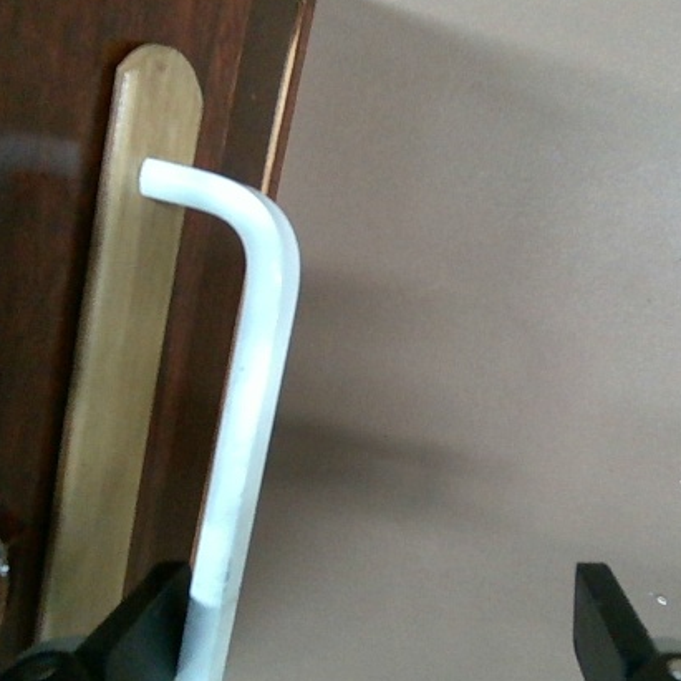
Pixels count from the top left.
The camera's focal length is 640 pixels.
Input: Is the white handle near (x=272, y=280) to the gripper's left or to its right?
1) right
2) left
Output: 2
